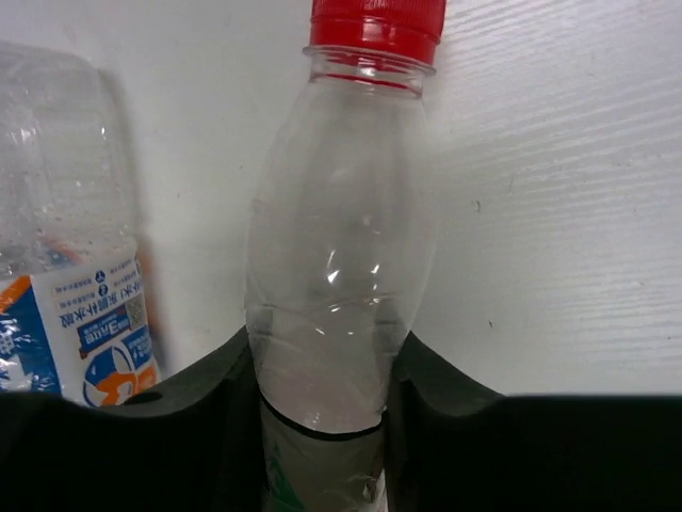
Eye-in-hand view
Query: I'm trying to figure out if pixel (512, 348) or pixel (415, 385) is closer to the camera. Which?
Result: pixel (415, 385)
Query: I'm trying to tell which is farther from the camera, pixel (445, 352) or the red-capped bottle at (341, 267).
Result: pixel (445, 352)
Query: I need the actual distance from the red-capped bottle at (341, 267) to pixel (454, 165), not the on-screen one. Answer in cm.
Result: about 5.2 cm
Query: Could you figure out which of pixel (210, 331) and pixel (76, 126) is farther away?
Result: pixel (210, 331)
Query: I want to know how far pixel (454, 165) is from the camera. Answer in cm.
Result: about 13.7 cm
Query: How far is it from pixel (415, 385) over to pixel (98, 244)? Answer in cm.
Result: about 12.7 cm
